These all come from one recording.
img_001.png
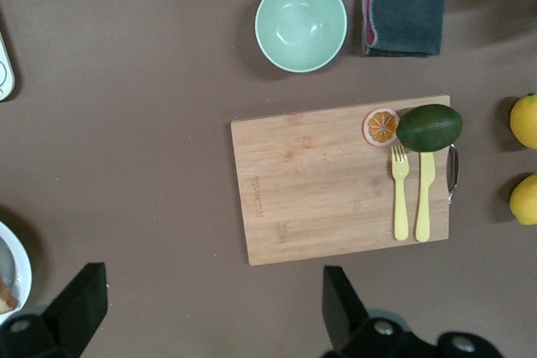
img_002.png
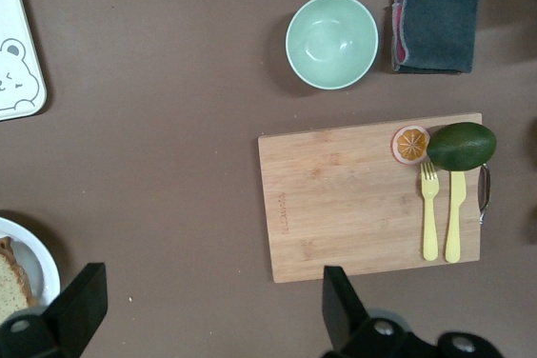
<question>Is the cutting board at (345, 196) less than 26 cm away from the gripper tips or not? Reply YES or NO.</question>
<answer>NO</answer>
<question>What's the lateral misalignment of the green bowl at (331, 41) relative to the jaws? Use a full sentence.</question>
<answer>For the fingers to line up with the green bowl at (331, 41), the hand should shift 13.8 cm right.</answer>
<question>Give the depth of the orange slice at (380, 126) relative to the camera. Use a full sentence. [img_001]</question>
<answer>The estimated depth of the orange slice at (380, 126) from the camera is 54.5 cm.</answer>
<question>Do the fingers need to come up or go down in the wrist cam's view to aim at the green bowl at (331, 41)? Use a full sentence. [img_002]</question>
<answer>In the camera picture, the vertical way to aim at the green bowl at (331, 41) is up.</answer>
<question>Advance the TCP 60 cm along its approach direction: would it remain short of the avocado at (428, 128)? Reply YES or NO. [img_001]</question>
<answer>NO</answer>
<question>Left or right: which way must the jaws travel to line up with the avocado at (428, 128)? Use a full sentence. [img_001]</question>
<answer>To center on the avocado at (428, 128), the arm must translate right.</answer>
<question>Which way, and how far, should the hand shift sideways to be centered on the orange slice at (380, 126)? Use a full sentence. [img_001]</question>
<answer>The TCP must translate sideways to align with the orange slice at (380, 126), by 21.9 cm right.</answer>
